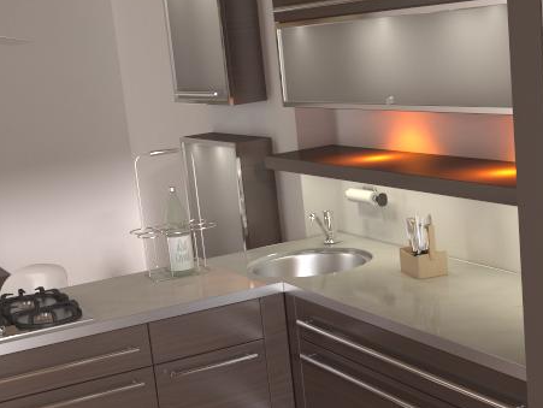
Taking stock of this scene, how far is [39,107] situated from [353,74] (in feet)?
10.4

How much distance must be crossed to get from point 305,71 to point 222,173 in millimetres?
905

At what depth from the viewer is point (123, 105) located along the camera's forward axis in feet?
21.0

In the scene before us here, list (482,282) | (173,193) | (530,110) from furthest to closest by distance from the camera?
(173,193)
(482,282)
(530,110)

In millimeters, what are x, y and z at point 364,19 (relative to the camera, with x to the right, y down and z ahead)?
(283, -563, 3339)

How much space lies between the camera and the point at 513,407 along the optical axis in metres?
2.51

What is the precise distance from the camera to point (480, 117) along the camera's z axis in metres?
3.40

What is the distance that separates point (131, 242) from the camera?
651 cm

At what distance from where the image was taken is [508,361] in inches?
99.9

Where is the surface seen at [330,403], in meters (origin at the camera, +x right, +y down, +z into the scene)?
(0.19, 0.64, 3.40)

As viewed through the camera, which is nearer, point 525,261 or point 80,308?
point 525,261

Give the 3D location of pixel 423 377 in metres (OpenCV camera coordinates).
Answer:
(0.41, 0.47, 2.88)

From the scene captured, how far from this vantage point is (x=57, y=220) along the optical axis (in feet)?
20.6

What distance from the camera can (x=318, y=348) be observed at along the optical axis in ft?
11.2

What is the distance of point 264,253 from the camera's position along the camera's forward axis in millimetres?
4055

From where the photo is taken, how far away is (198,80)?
4.56 metres

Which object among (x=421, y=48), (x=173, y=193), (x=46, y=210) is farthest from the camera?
(x=46, y=210)

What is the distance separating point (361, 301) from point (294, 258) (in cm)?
84

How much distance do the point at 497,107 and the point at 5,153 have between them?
3.91 meters

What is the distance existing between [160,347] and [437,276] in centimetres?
91

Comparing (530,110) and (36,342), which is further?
(36,342)

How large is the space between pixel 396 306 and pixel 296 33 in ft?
3.64

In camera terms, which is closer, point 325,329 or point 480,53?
point 480,53
